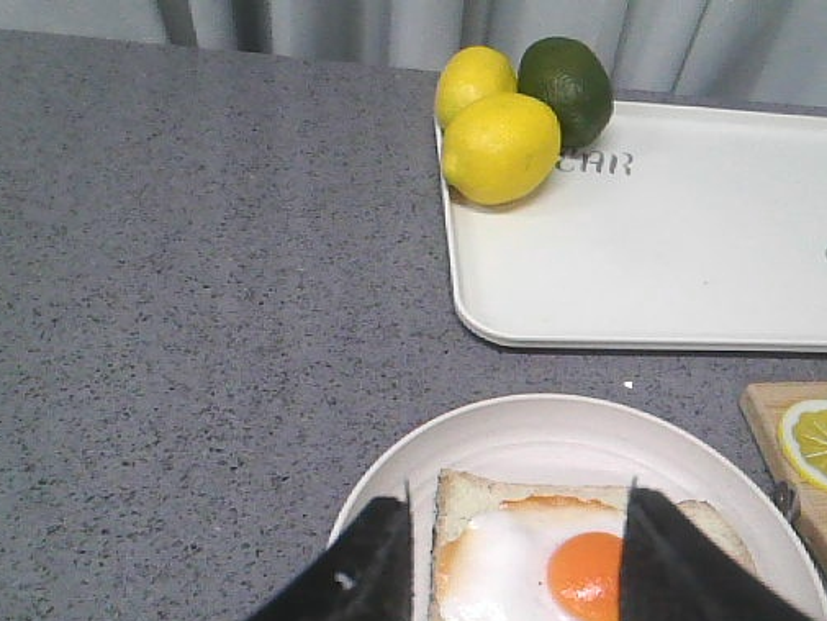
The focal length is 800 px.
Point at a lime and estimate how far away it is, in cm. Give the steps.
Pixel: (562, 72)
Edges: (534, 42), (601, 129)
Size in the image = sqrt((601 - 534)^2 + (129 - 42)^2) = 110 px
Physical size ≈ 7.5 cm
Distance from the camera = focal length * physical size / size in the image = 800 * 7.5 / 110 = 54.5 cm
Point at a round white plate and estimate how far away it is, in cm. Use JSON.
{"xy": [536, 438], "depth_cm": 37.6}
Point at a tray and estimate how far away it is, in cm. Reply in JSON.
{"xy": [706, 228], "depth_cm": 53.4}
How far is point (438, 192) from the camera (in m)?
0.520
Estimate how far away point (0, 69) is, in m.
0.546
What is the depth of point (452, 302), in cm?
44.9
